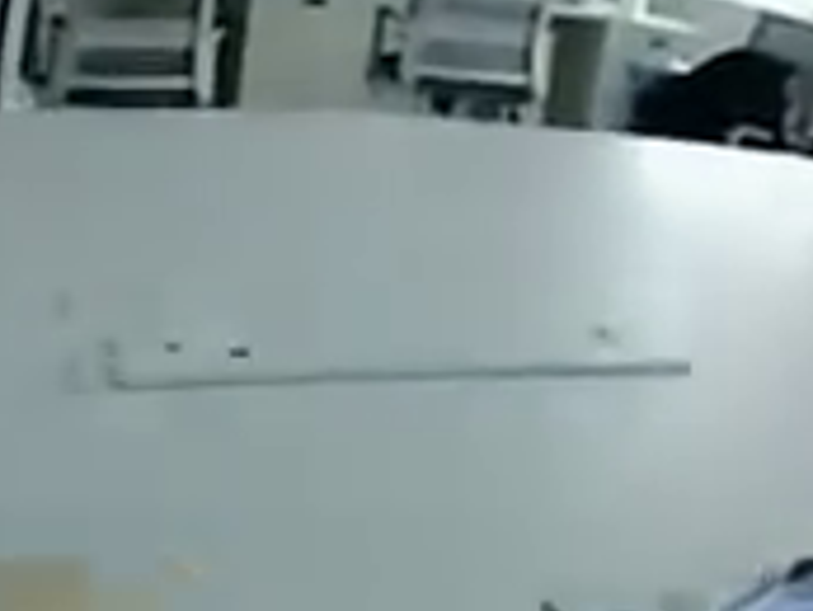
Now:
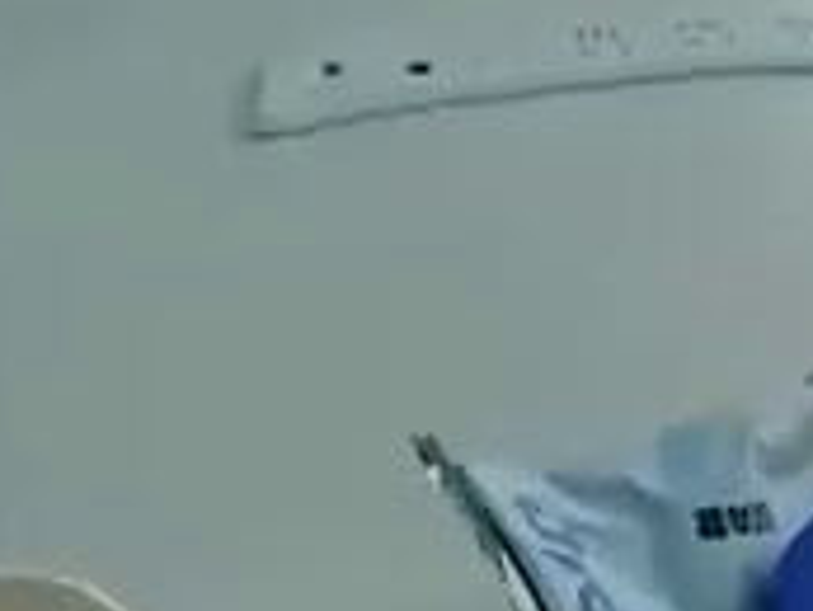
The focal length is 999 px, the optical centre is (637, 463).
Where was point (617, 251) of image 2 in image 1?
[397, 498]
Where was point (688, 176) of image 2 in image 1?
[451, 448]
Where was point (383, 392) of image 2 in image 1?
[220, 581]
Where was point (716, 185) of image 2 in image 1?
[473, 456]
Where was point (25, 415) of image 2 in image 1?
out of view
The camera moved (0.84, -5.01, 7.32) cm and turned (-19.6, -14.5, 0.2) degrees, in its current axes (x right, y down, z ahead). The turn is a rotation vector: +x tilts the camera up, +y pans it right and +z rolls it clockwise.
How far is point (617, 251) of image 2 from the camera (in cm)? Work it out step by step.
Match in image 1: (397, 498)
Lens distortion: small
Corrected for the turn = (397, 498) rotated by (19.6, 14.5, -0.2) degrees = (651, 149)
Parallax in y = 149 - 251 = -102 px
Pixels from centre = 149 - 463 = -314 px
Depth = (focal length * move down - pixels from centre * move ahead) / parallax = (999 * (-5.01) - (-314) * 7.32) / (-102) = (-5004.99 - (-2298.48)) / (-102) = -2706.51 / (-102) = 26.5 cm
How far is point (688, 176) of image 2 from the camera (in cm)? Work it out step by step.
Match in image 1: (451, 448)
Lens distortion: too large to triangulate
Depth by eye ≈ 30.1 cm
